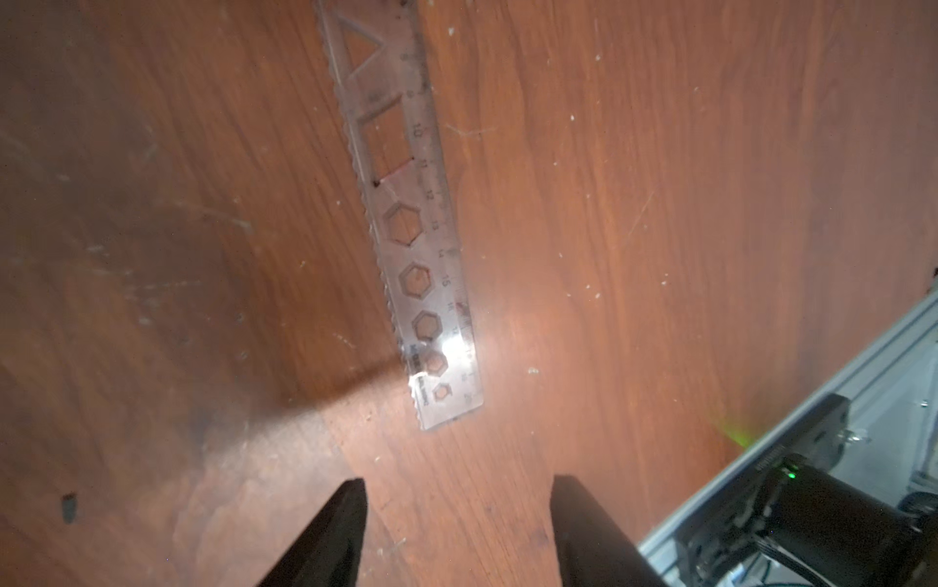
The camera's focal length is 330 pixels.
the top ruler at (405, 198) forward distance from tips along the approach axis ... 2.3 in
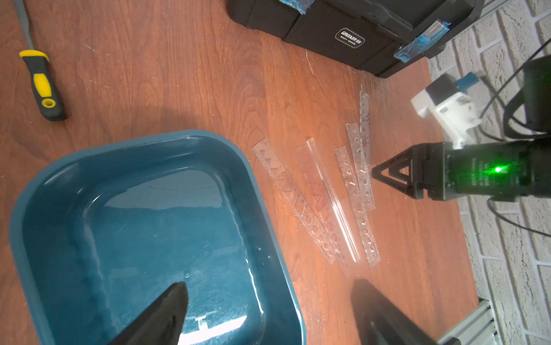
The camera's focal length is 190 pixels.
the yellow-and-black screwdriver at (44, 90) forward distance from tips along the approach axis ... 4.8 in
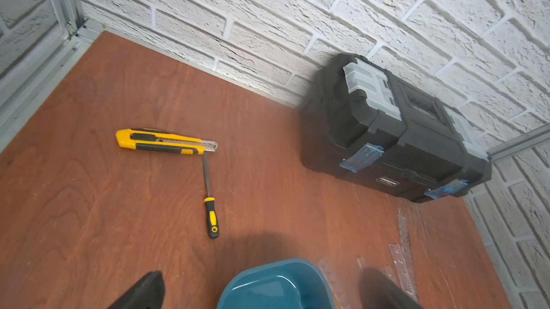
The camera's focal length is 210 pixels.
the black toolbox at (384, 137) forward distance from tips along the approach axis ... 11.2 in
